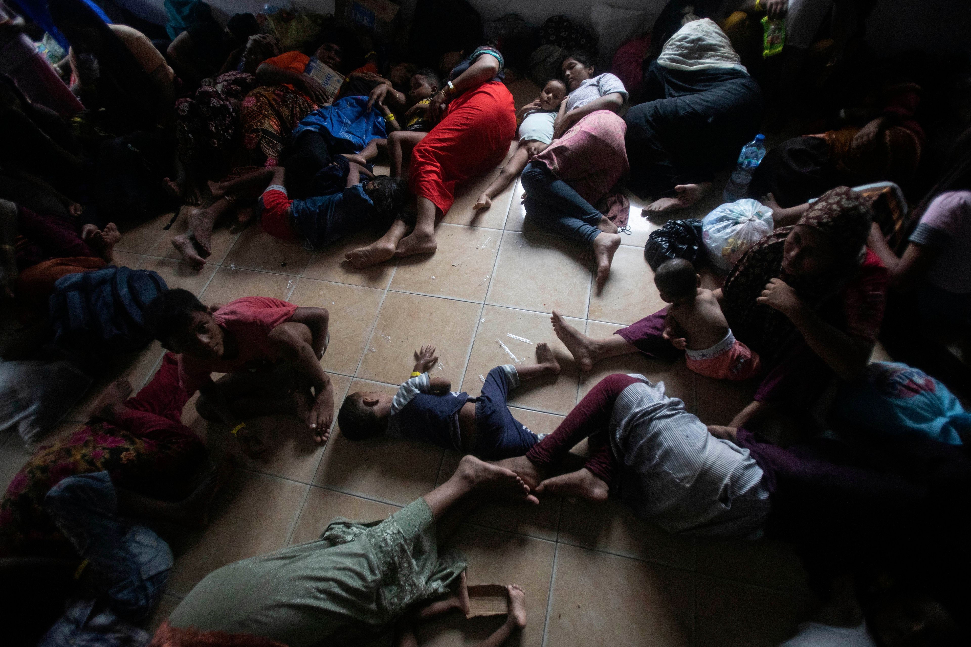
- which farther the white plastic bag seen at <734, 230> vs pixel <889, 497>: white plastic bag seen at <734, 230>
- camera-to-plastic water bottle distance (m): 1.81
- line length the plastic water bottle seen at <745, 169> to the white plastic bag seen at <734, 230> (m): 0.43
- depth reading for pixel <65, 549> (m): 1.19
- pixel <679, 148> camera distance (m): 1.77
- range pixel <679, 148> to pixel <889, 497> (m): 1.19
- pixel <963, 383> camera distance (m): 1.27
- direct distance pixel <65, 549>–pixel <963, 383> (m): 2.13
